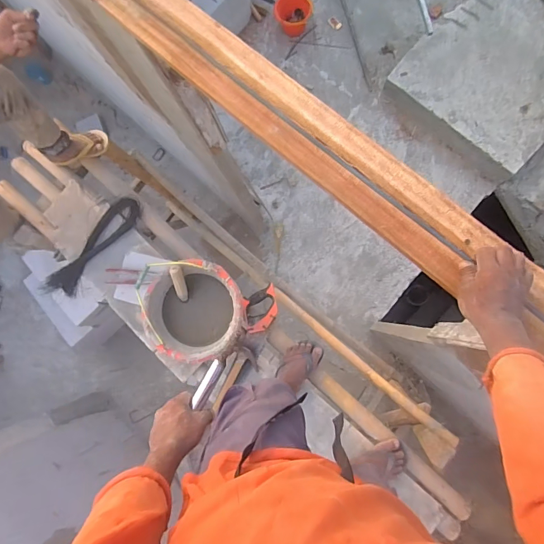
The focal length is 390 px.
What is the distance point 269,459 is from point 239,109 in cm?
55.1

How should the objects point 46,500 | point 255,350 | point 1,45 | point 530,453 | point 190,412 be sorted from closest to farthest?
point 530,453
point 190,412
point 1,45
point 255,350
point 46,500

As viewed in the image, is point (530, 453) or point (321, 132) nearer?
point (530, 453)

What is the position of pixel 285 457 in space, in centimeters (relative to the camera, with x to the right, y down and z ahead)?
(1.9, 26.0, 56.0)

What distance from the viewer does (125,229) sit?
4.514 ft

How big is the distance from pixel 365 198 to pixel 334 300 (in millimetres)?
2102

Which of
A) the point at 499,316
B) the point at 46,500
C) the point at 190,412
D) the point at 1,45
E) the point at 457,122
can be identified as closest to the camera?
the point at 499,316

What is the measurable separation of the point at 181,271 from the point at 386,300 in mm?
1845

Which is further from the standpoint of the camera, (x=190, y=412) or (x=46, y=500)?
(x=46, y=500)

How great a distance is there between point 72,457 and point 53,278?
1294 mm

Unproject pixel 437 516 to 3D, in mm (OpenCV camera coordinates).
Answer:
(494, 727, 1189)

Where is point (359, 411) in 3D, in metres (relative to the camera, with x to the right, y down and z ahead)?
(0.277, 0.436, 1.245)

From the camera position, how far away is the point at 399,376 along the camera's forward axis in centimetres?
206.5

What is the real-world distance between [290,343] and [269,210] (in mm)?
1631

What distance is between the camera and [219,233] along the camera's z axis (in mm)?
1801

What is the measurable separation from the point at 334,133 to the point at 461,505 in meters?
1.177

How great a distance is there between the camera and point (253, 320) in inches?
50.71

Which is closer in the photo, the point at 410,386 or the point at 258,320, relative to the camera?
the point at 258,320

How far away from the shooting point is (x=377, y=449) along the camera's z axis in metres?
1.201

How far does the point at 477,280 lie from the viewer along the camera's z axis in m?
0.532

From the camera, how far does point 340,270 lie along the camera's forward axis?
271.4cm

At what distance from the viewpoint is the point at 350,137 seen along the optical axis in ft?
2.096

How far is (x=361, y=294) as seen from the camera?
266.9cm
